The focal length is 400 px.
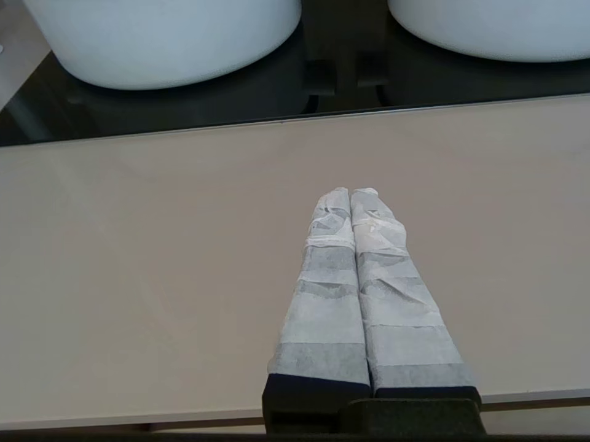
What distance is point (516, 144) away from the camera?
0.336m

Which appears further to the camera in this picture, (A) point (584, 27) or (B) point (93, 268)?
(A) point (584, 27)

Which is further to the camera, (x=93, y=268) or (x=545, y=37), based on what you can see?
(x=545, y=37)

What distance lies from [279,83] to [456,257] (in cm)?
27.0

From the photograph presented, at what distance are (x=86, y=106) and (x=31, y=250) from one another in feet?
0.657

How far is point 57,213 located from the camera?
1.117 ft

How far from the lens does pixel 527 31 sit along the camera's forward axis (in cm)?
39.2

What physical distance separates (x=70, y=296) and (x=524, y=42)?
0.472 metres

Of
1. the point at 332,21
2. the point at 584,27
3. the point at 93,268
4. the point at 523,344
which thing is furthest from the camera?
the point at 332,21

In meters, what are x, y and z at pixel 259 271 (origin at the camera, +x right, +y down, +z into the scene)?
(-0.024, 0.035, 0.276)

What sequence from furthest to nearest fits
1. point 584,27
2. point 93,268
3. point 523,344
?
point 584,27 → point 93,268 → point 523,344

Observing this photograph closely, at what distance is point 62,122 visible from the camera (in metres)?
0.434

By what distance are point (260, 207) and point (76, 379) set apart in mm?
165

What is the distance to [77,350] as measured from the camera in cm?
25.4

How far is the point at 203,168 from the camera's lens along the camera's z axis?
35.5 cm

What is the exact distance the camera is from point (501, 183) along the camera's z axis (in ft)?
1.008

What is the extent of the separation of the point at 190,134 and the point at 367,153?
0.564ft

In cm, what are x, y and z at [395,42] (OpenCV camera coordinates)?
(11.8, -21.0, 46.7)

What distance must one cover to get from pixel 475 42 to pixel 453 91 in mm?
75

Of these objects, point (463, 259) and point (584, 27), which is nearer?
point (463, 259)

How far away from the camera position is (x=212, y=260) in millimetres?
287

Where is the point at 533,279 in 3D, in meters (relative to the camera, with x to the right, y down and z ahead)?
(0.154, 0.038, 0.249)

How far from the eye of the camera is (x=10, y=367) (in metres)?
0.252
